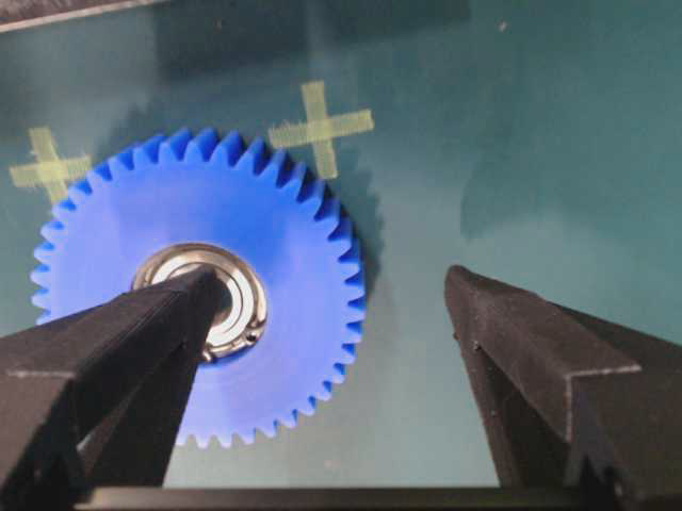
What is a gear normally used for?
Transmitting rotation between machine parts
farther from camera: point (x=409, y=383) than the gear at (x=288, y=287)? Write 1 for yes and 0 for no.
1
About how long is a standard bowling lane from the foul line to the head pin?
It is about 18 metres, or 60 feet, long.
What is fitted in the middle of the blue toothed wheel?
A round metal bearing
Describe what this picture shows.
A blue gear with a metal center lies on a dark green surface near two yellowish tape crosses, with two dark gripper fingers reaching in from the bottom.
